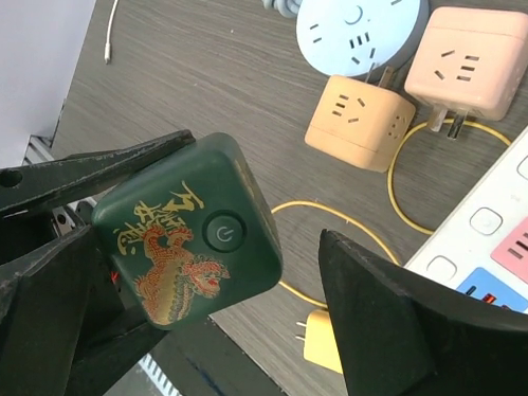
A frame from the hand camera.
(1) Splitting the image with a vertical line between the white power strip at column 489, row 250 and the dark green cube plug, is the dark green cube plug in the left or right part?
Solution: Left
(2) Moving from the dark green cube plug to the pink adapter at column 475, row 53, does the horizontal pixel coordinate increase?
Solution: Yes
(3) With y measured upward from the image's bottom edge, is the y of the pink adapter less than the y of the white power strip?
Solution: No
(4) If the gripper must move toward the pink adapter, should it shift left or right in this view?
Solution: Right
(5) To touch the dark green cube plug, would the camera have to travel farther than the pink adapter is from it?
Solution: No
(6) In a selfie-style mirrored version of this photo, is the white power strip on the right side?
Solution: No
